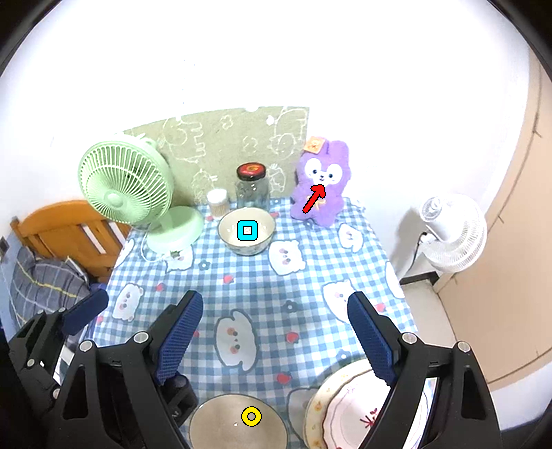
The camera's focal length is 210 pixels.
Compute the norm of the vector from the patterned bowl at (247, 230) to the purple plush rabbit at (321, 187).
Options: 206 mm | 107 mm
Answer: 206 mm
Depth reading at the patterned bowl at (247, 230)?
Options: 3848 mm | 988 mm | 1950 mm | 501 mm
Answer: 501 mm
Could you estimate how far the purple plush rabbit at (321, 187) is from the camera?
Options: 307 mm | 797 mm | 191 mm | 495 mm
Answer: 495 mm
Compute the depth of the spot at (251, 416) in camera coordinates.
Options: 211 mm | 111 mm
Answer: 211 mm
